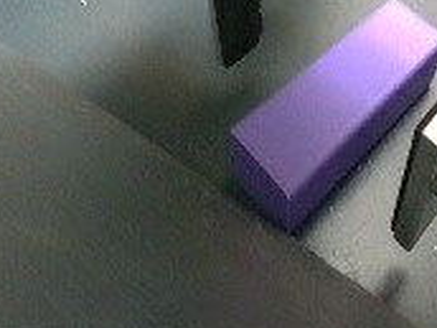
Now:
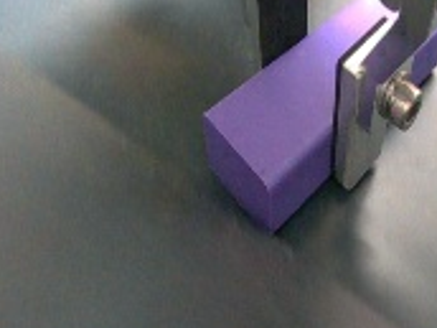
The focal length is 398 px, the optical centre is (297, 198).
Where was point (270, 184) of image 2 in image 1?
[290, 193]
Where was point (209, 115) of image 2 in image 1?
[235, 132]
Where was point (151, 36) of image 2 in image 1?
[176, 57]
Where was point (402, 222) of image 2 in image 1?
hidden
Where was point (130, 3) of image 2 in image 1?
[155, 26]
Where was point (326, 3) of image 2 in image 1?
[332, 23]
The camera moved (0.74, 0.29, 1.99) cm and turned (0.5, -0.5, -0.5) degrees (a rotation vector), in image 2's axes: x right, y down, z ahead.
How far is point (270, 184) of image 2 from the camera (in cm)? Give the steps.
Match in image 1: (290, 193)
Lens distortion: small
Corrected for the turn = (290, 193) rotated by (-0.5, 0.5, 0.5) degrees = (294, 196)
Shift in x = 294 - 270 = 24 px
Pixels from centre = 294 - 297 = -3 px
Depth = (focal length * move right - pixels from centre * move ahead) / shift = (398 * 0.74 - (-3) * 1.99) / 24 = (294.52 - (-5.97)) / 24 = 300.49 / 24 = 12.5 cm
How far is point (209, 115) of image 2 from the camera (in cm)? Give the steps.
Match in image 1: (235, 132)
Lens distortion: small, but non-square pixels can throw off triangulation
Estimated depth ~ 13.3 cm
